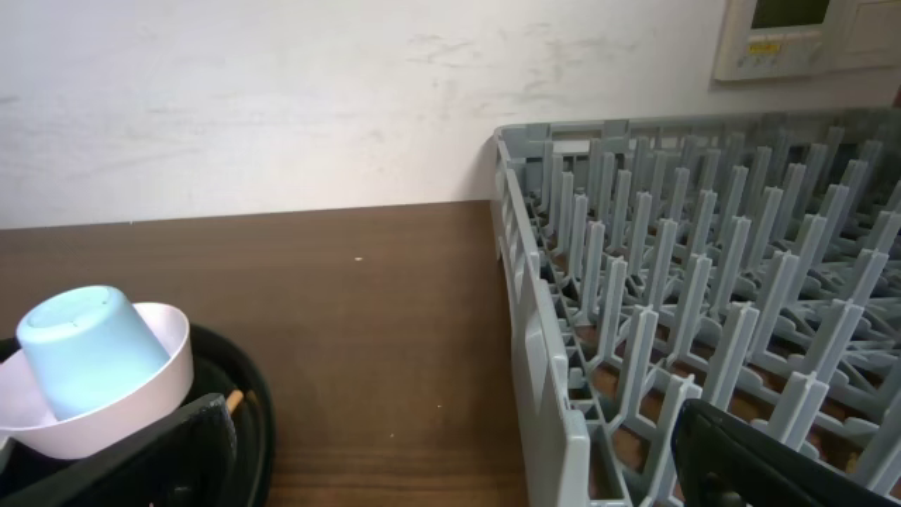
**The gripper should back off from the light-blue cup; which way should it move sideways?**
Right.

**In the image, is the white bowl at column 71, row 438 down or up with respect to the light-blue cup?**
Down.

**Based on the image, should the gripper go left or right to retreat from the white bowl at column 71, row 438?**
Right.

